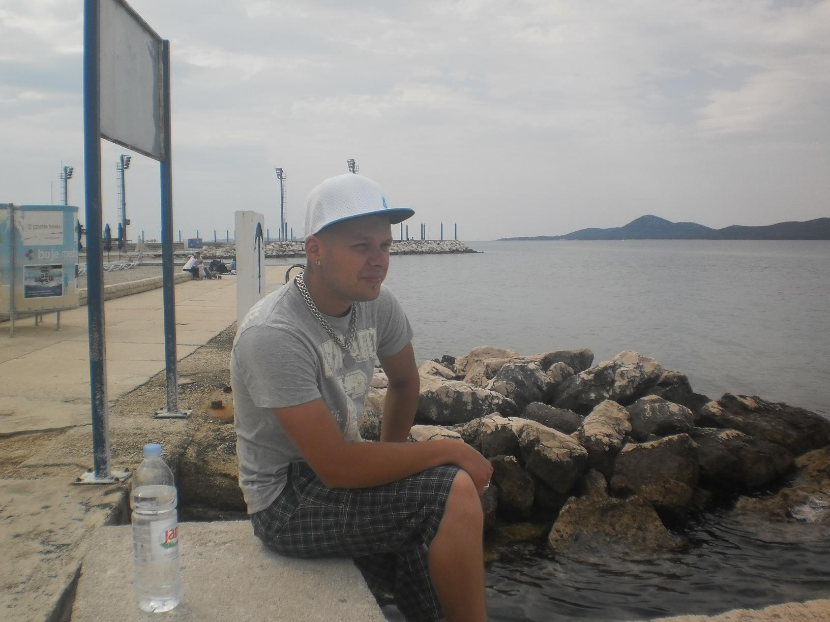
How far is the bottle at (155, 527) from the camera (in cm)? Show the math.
Edges: (151, 443), (158, 613)
Physical span ≈ 29.7 cm
Span in pixels = √((158 − 151)² + (613 − 443)²) = 170 px
Focal length ≈ 860 px
Distance = focal length × physical span ÷ span in pixels = 860 × 29.7 ÷ 170 = 150.2 cm
